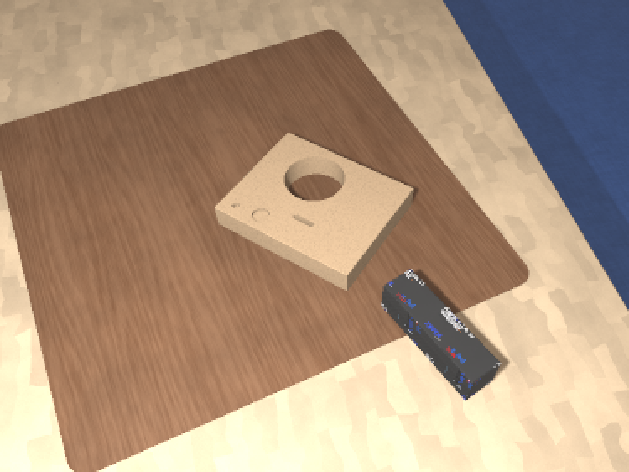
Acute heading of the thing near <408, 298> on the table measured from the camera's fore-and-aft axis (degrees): 31
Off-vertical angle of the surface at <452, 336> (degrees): 90
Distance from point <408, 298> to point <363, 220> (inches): 4
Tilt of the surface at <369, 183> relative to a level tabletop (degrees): 0
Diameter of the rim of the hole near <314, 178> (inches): 2
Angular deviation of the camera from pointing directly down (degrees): 39
